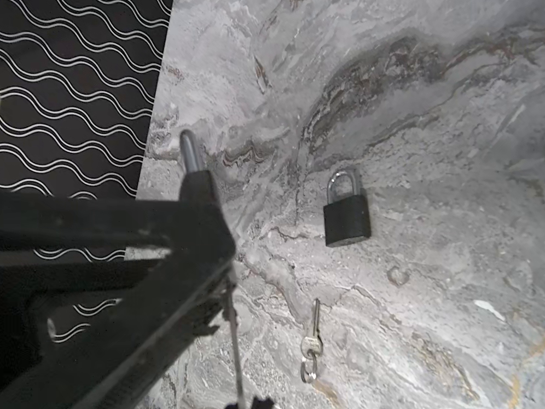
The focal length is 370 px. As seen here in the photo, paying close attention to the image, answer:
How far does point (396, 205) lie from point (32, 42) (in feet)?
1.93

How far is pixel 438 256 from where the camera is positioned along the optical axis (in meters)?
0.21

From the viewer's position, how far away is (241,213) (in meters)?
0.36

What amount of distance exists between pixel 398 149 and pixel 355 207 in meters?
0.04

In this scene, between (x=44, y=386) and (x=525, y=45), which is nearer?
(x=44, y=386)

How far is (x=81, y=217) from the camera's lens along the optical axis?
0.266 feet

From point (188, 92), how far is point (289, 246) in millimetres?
299

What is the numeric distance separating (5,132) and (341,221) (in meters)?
0.53

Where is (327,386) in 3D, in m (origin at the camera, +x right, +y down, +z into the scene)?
(0.036, 0.117, 0.251)

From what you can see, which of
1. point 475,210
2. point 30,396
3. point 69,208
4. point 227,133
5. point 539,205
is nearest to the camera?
point 30,396

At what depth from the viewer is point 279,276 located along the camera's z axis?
0.31 m

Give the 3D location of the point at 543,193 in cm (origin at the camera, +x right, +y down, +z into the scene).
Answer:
(12.8, -0.5, 18.5)

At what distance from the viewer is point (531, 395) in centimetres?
17.2

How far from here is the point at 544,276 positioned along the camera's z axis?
0.584ft

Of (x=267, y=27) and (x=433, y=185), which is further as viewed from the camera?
(x=267, y=27)

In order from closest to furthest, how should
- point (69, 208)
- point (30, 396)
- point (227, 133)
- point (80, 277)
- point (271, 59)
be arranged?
point (30, 396), point (69, 208), point (80, 277), point (271, 59), point (227, 133)

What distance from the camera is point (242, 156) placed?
379 millimetres

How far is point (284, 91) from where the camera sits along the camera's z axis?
34.8cm

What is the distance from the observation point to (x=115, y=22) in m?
0.63

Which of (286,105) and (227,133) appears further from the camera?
(227,133)

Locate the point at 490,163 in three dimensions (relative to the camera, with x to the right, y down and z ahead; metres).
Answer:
(0.115, -0.020, 0.205)

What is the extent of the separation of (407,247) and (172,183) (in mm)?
347

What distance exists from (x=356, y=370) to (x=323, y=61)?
0.745ft
